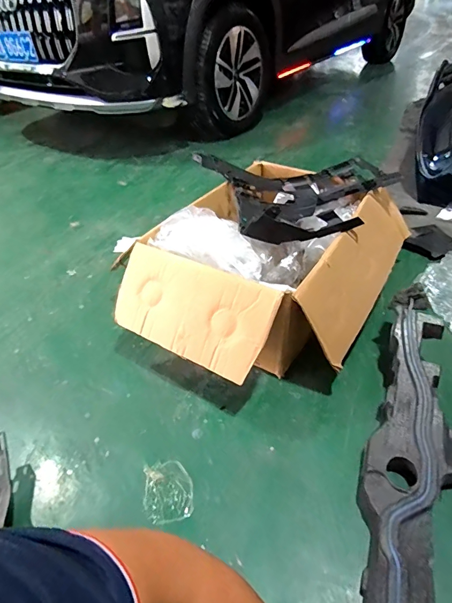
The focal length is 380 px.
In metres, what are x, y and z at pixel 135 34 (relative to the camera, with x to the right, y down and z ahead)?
(-0.450, -1.325, 1.907)

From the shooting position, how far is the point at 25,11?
2011 millimetres

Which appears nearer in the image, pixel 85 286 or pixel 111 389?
pixel 111 389

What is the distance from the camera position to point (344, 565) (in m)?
0.69

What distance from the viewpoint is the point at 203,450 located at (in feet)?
2.88

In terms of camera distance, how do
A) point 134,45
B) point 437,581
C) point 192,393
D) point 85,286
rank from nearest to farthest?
point 437,581 → point 192,393 → point 85,286 → point 134,45

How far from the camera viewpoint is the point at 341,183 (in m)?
1.27

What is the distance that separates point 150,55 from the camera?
1971mm

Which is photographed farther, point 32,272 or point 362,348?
point 32,272

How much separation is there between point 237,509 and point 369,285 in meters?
0.66

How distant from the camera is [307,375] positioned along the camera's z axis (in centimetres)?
100.7

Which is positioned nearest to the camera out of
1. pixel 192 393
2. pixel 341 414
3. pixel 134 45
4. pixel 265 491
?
pixel 265 491

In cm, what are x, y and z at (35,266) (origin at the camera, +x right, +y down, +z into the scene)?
(-75.7, -13.7, 153.0)

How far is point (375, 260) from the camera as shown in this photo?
1097 millimetres

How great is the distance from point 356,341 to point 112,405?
68.9 centimetres

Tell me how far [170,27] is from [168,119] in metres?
0.49

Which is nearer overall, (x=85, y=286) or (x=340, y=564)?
(x=340, y=564)

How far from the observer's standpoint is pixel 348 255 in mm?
1006

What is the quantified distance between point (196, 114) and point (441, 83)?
52.71 inches

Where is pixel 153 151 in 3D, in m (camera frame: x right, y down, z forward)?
(-0.479, -0.995, 2.558)

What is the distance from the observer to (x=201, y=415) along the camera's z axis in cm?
94.9

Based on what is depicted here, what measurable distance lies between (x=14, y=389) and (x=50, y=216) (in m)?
1.08

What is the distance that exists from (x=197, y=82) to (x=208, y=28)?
262 millimetres
